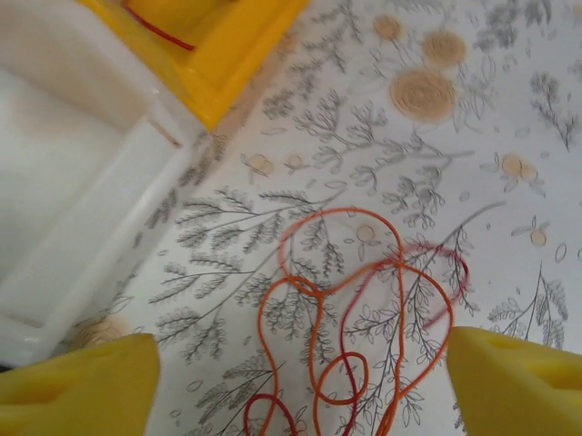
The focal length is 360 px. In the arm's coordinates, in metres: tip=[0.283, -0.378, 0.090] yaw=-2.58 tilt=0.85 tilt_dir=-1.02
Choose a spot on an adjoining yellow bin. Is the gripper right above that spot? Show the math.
Adjoining yellow bin: at (223, 38)
Spot straight below the gripper: (298, 356)
Gap right in the picture: about -0.035 m
Gap up in the picture: about 0.140 m
Picture right, in the arm's axes = (cos(yaw), sin(yaw)) = (cos(-2.58), sin(-2.58)) = (-0.846, -0.533)
Picture up, in the arm's axes = (-sin(yaw), cos(yaw)) = (0.533, -0.846)
Move = gap right * picture right + gap up * picture up = -0.035 * (-0.846, -0.533) + 0.140 * (0.533, -0.846) = (0.104, -0.100) m
New position = tip + move = (0.283, -0.378) + (0.104, -0.100) = (0.387, -0.478) m
Length of the move = sqrt(0.104^2 + (-0.100)^2) = 0.144 m
Lined up (within 0.02 m)? 0.144 >= 0.02, so no
